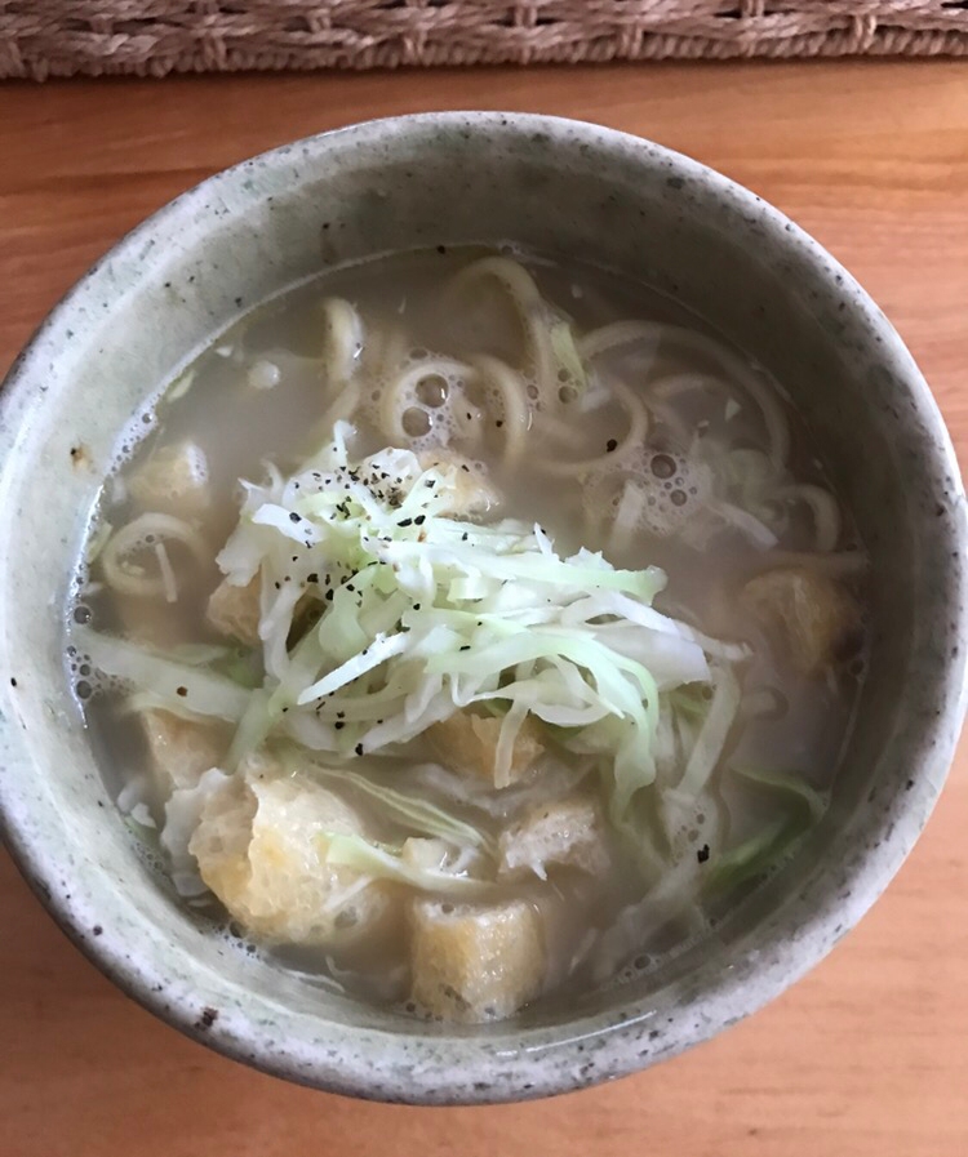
### how wide would u say the fried tofu piece at 284,860 is
Tell me briefly.
Something like 25 mm.

### open gripper how much for the shredded cabbage at 439,626? Tell me briefly.
Maybe 69 mm.

### How far off is the shredded cabbage at 439,626 from the fried tofu piece at 284,860? Tell me briefly.
My estimate is 44 mm.

### Estimate the actual length of the shredded cabbage at 439,626. Tell me briefly.
About 104 mm, I think.

